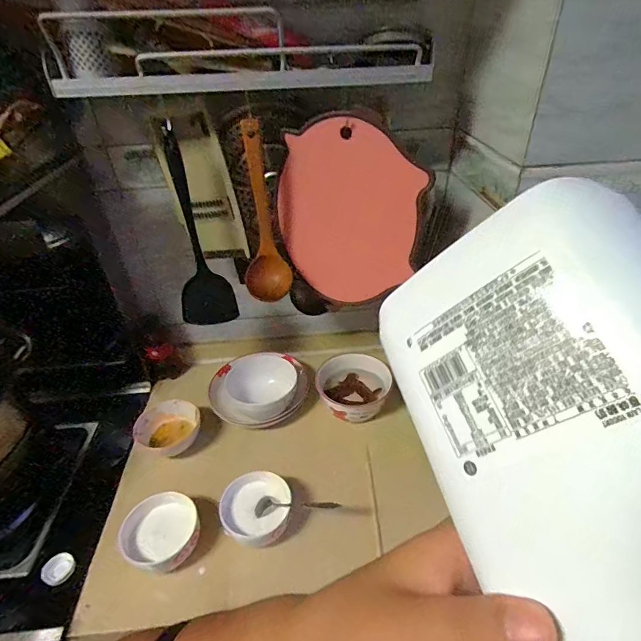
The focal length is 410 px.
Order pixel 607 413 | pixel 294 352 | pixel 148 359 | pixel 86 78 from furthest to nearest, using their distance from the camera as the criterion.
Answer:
1. pixel 294 352
2. pixel 148 359
3. pixel 86 78
4. pixel 607 413

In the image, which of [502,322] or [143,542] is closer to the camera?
[502,322]

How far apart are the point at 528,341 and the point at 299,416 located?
2.200 feet

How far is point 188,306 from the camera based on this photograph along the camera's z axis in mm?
743

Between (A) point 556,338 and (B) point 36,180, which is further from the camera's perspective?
(B) point 36,180

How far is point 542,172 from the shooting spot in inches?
20.30

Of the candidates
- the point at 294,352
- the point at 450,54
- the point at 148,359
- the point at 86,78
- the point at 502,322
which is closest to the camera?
the point at 502,322

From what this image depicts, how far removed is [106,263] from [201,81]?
39.9 centimetres

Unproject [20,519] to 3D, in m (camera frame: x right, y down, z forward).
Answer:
(-0.492, 0.327, 0.677)

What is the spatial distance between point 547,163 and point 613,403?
0.48 metres

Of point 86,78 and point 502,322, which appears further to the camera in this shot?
point 86,78

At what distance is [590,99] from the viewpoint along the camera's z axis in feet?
1.53

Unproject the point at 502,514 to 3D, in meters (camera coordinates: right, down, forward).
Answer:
(0.068, 0.072, 0.150)

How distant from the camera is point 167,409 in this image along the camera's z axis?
2.521 ft

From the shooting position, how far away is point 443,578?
0.579ft

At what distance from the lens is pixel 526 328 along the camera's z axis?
0.14 m

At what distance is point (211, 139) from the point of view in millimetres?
622

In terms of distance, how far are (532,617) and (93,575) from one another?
64.4cm

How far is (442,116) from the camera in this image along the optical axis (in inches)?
28.45

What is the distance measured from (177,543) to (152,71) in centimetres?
62.9

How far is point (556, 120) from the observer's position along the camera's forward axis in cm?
49.1

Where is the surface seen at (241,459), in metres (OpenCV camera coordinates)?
(-0.144, 0.256, 0.750)

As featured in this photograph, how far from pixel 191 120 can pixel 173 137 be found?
34mm
